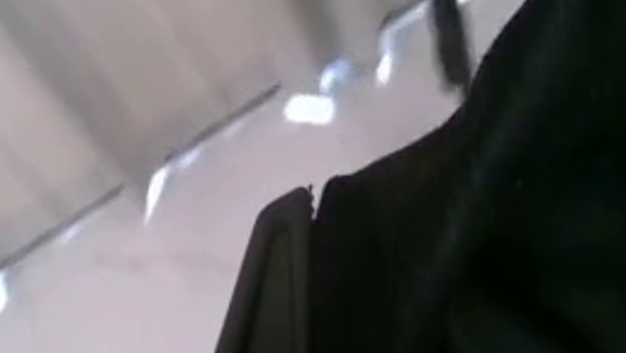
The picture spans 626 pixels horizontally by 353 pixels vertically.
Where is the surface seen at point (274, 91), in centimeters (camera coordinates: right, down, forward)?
(-8.5, -17.6, 169.2)

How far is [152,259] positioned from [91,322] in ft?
0.555

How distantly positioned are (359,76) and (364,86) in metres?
0.030

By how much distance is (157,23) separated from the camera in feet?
4.905

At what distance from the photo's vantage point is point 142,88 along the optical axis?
1.560 m

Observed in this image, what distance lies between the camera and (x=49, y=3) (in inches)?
53.19

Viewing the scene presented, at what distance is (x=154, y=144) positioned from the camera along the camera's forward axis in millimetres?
1635

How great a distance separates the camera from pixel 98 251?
1.583 m

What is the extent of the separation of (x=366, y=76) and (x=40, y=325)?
834 millimetres

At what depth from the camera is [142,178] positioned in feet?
5.318

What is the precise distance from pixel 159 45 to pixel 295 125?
1.063 ft

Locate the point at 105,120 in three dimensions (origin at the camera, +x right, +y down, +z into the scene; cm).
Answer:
(-40.1, -10.6, 152.0)

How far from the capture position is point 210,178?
1624mm

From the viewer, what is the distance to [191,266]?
1.498 meters

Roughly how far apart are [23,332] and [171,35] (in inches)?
25.56

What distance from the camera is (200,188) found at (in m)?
1.614

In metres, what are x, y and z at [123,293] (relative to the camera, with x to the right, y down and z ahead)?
(-0.368, 0.228, 1.499)
